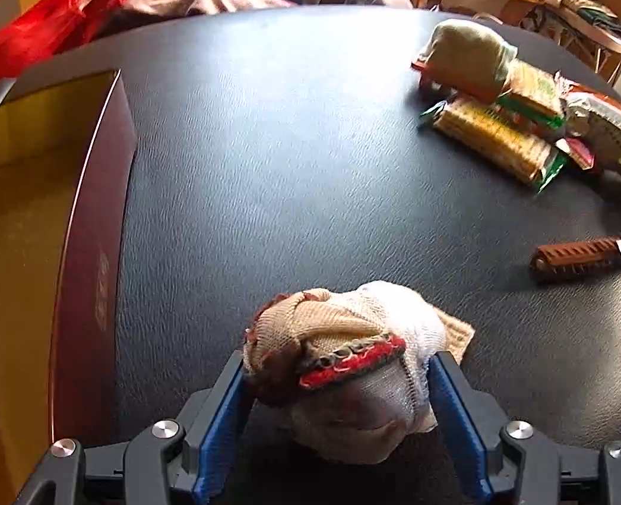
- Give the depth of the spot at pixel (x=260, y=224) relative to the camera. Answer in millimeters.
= 189
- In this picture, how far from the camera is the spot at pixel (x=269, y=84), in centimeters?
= 27
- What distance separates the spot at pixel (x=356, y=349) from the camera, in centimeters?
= 10
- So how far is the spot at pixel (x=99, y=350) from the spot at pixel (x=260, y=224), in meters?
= 0.10
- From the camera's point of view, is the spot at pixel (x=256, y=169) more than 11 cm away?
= Yes.
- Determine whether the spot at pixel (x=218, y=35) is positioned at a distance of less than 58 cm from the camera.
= Yes.
